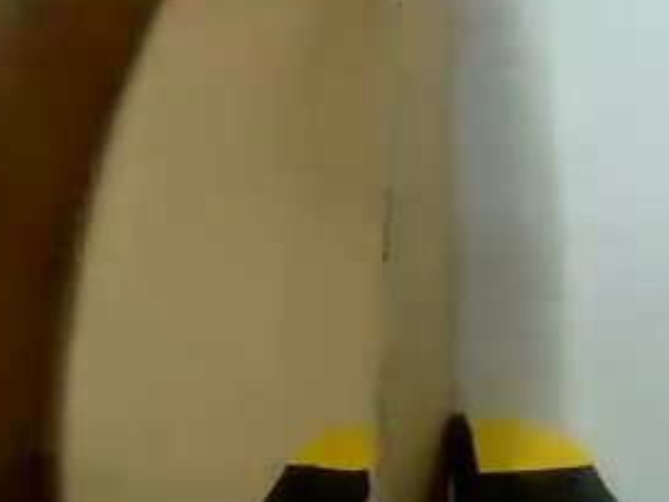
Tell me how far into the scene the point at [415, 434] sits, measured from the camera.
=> Approx. 8.1 centimeters
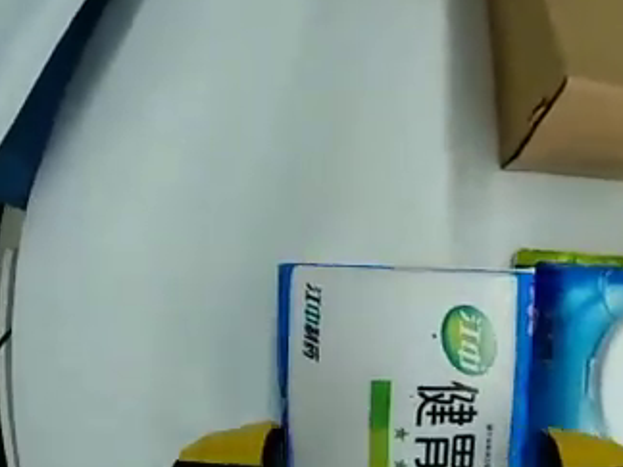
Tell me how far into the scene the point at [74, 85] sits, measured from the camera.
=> Approx. 26.4 centimeters
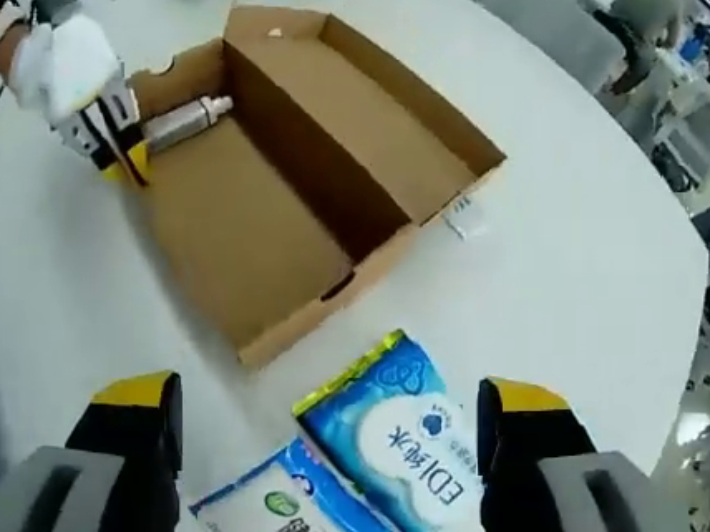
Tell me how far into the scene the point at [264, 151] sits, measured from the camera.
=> Approx. 28.4 centimeters
